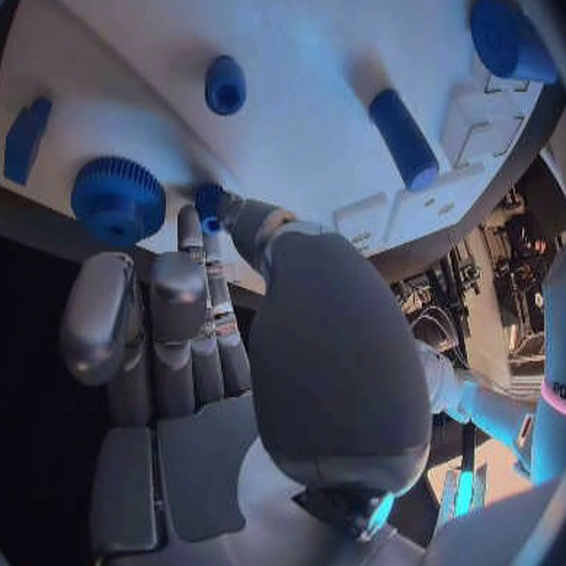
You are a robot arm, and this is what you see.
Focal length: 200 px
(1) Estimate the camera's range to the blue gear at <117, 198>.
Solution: The camera is 7.7 cm from the blue gear at <117, 198>.
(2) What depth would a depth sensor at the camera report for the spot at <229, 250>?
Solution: The spot at <229, 250> sits about 19.4 cm away.
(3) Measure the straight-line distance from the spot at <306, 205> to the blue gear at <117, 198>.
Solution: Close to 13.5 cm.
